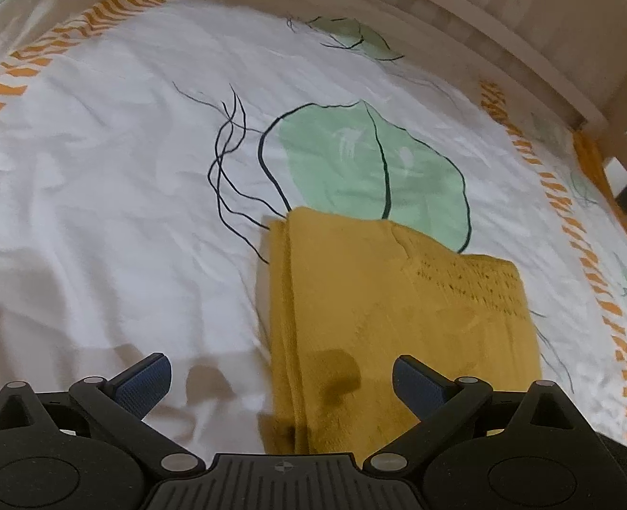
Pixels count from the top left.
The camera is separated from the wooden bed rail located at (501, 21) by 77.7 centimetres.
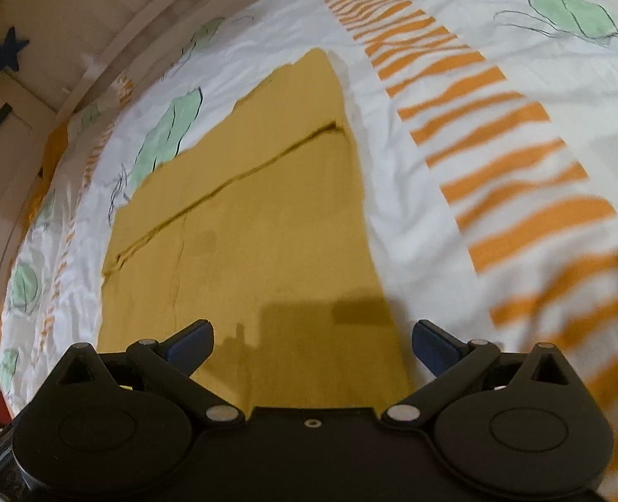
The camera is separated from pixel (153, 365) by 7.3 centimetres.
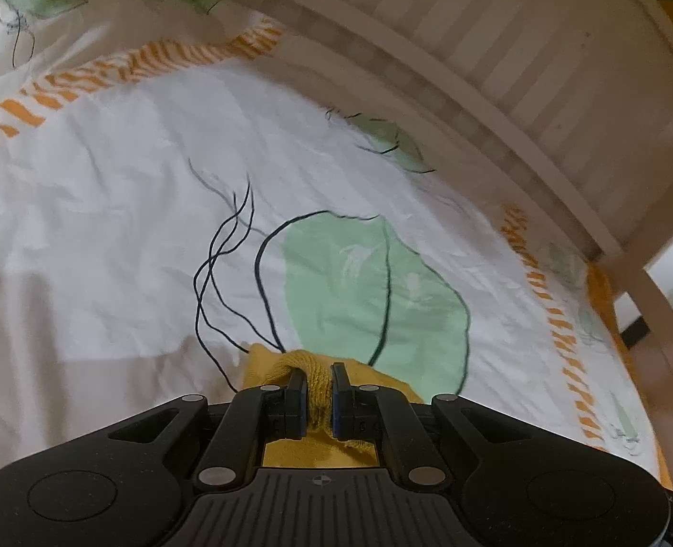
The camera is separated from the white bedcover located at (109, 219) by 20.5 centimetres.
